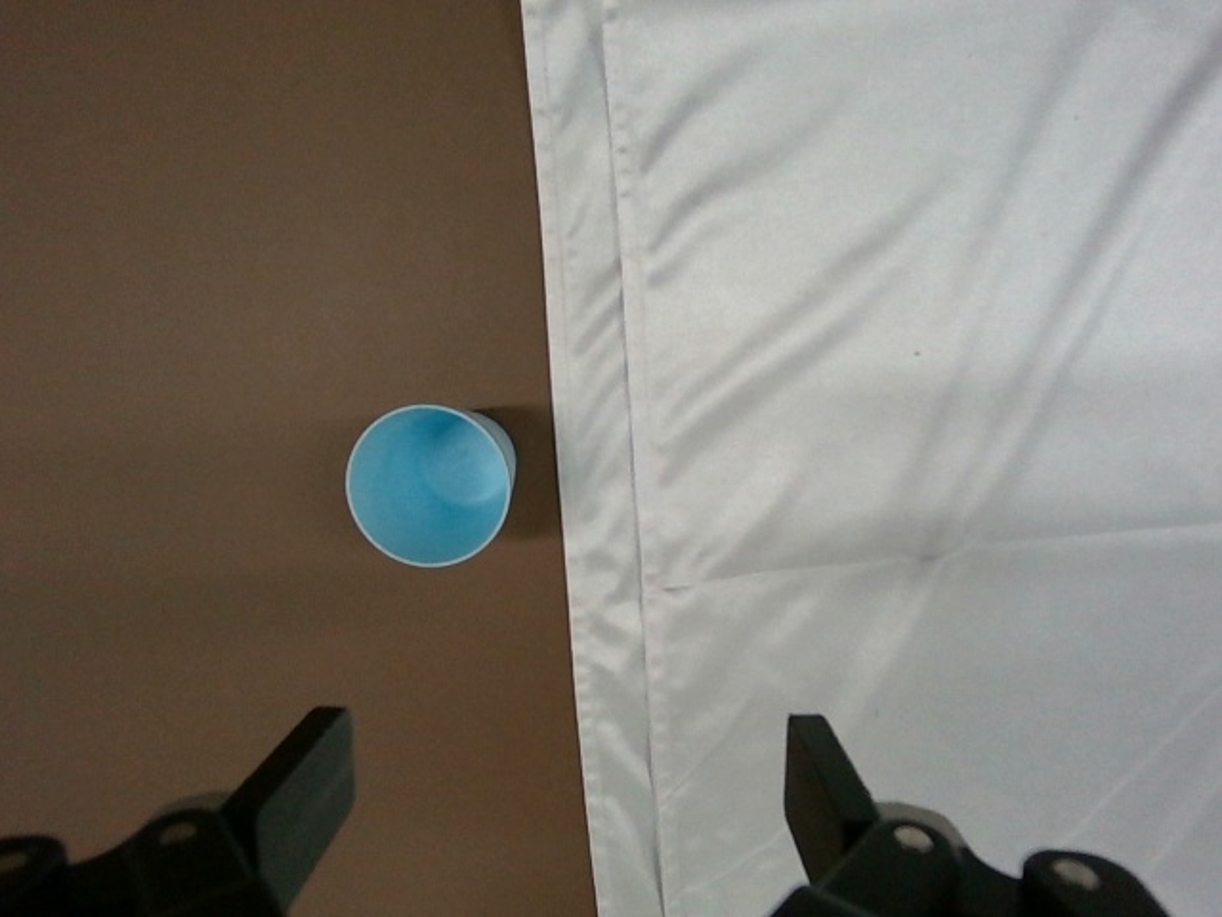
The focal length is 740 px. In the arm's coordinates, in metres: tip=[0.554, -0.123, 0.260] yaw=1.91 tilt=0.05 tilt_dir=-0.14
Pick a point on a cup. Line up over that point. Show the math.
Cup: at (430, 484)
Spot straight below the gripper: (609, 516)
Error right in the picture ≈ -0.102 m
Error up in the picture ≈ 0.020 m
Picture right, in the arm's axes = (cos(yaw), sin(yaw)) = (cos(1.91), sin(1.91)) = (-0.333, 0.943)
Picture up, in the arm's axes = (-sin(yaw), cos(yaw)) = (-0.943, -0.333)
Move = error right × picture right + error up × picture up = -0.102 × (-0.333, 0.943) + 0.020 × (-0.943, -0.333) = (0.015, -0.103) m
New position = tip + move = (0.554, -0.123) + (0.015, -0.103) = (0.569, -0.226) m
Distance to move = √(0.015² + (-0.103)²) = 0.104 m
Lined up to begin with (within 0.02 m)? 0.104 ≥ 0.02, so no
